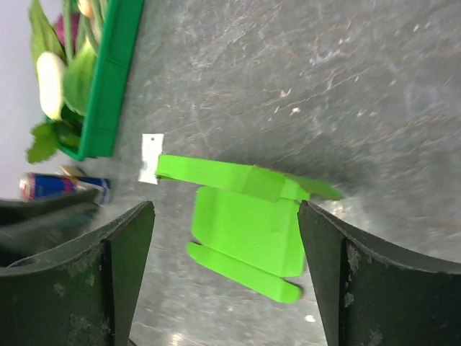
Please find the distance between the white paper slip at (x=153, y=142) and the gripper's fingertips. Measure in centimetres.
About 33 cm

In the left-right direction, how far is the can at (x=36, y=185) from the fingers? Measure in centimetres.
Left: 29 cm

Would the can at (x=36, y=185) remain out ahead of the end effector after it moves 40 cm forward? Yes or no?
No

